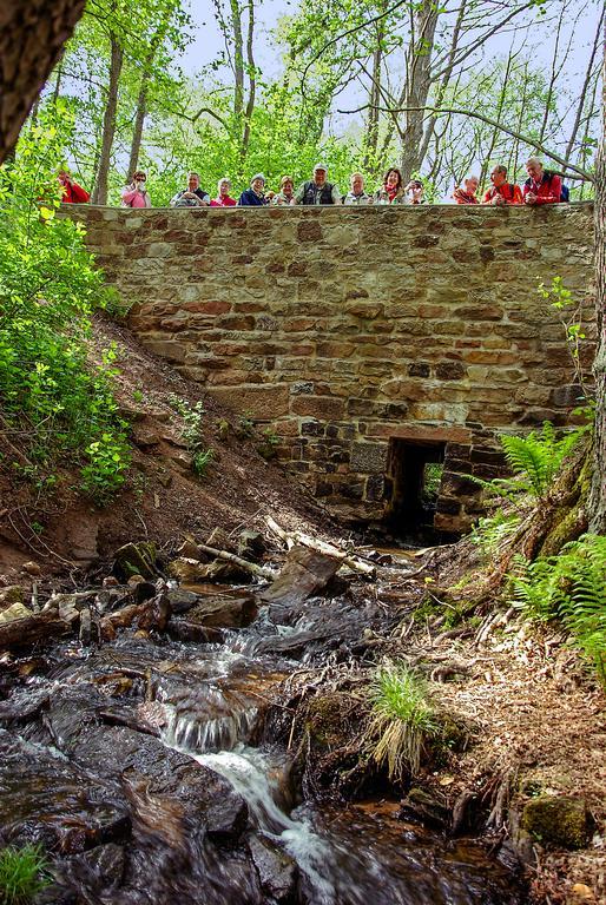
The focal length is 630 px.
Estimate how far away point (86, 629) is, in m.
3.92
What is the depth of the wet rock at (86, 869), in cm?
216.0
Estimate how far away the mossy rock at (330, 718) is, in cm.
308.2
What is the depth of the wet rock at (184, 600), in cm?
456.6
